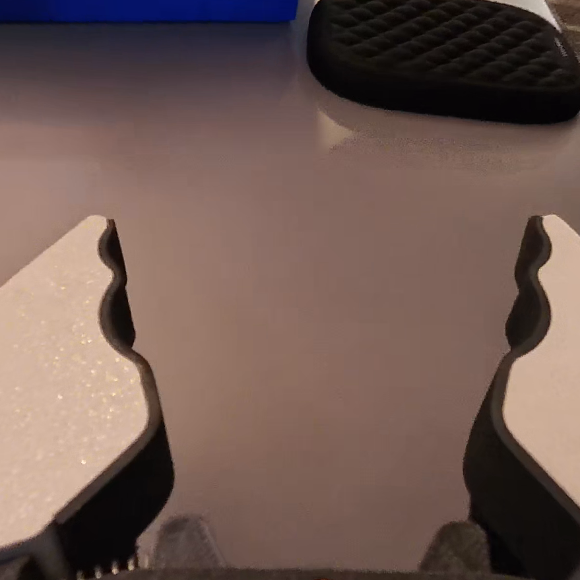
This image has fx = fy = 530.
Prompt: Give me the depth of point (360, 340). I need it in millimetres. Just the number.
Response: 221

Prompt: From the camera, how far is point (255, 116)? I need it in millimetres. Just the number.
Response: 299

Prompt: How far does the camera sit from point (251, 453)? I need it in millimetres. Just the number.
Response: 193

